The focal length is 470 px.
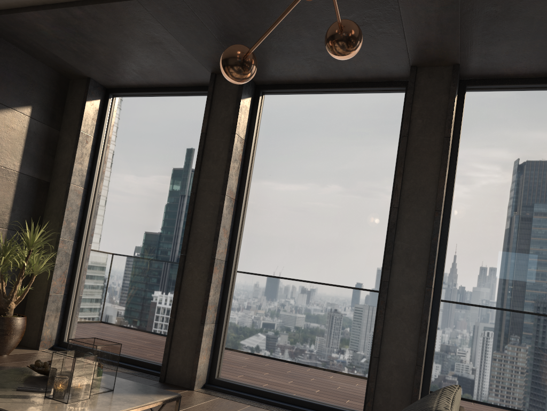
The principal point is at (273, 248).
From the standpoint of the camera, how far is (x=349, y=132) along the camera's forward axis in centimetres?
435

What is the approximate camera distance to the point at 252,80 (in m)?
4.66

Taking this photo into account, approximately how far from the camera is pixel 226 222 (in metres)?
4.47

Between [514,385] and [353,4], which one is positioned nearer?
[353,4]

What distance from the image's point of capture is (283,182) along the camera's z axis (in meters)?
4.53

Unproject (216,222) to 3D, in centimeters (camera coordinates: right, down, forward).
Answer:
(-54, -24, 443)

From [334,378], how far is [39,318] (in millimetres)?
3210

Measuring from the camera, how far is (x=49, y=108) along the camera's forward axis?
517 centimetres

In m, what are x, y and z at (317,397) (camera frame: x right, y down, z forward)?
(0.39, 1.30, 4.14)

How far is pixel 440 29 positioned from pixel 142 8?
7.41 ft

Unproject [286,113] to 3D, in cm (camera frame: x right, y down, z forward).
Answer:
(13, -133, 462)

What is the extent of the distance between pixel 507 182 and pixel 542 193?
267mm

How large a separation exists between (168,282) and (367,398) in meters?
2.30

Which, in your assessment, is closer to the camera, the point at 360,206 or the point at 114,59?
the point at 360,206

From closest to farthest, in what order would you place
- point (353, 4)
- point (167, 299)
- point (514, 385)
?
point (353, 4)
point (514, 385)
point (167, 299)

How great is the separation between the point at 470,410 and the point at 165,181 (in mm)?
3601

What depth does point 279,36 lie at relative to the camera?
3.78 m

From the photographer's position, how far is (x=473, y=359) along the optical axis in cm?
373

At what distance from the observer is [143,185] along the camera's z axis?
5131 mm

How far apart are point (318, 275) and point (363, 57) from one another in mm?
1894

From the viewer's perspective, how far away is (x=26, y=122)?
16.2ft

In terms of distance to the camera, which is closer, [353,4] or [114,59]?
[353,4]

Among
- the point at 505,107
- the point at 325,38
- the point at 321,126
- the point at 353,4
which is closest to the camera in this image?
the point at 325,38
